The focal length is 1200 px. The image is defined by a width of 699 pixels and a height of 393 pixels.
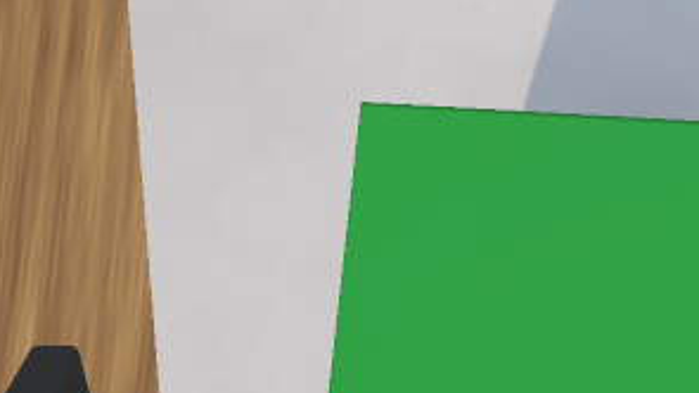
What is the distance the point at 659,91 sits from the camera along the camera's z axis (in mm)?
232

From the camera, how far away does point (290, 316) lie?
250 mm

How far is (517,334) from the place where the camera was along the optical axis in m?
0.147

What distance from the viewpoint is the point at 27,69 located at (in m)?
0.280

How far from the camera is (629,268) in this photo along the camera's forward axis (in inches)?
5.67

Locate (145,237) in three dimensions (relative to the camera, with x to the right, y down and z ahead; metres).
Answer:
(-0.044, 0.009, 0.265)

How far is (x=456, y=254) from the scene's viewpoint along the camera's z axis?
0.497ft

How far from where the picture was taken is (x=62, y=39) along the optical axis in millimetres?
278

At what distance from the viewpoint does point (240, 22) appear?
10.37 inches

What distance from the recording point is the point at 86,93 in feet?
0.900

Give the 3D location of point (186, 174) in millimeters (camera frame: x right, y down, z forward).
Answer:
(-35, -5, 263)
